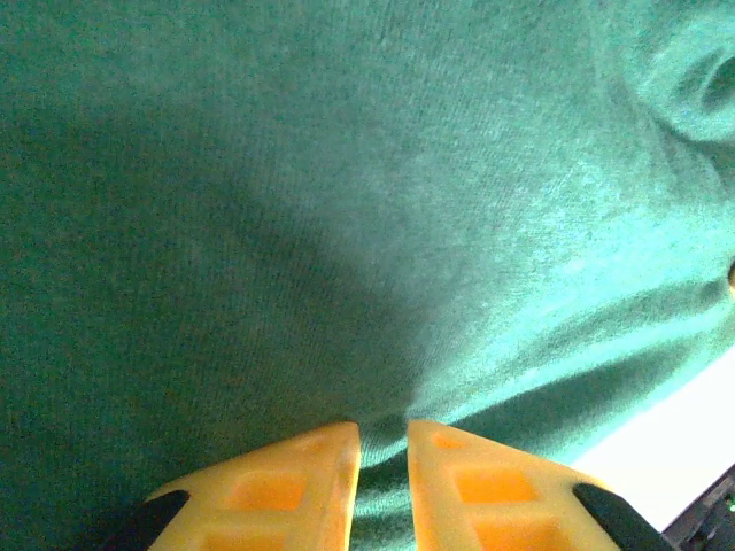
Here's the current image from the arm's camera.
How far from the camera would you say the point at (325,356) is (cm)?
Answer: ~8.8 centimetres
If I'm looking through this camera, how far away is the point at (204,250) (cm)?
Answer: ~7.1 centimetres
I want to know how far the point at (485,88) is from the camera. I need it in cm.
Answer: ~8.8 centimetres
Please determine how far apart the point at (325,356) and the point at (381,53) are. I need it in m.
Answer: ~0.056 metres
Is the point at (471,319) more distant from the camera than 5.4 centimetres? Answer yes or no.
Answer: yes
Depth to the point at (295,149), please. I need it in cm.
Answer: ~7.4 centimetres
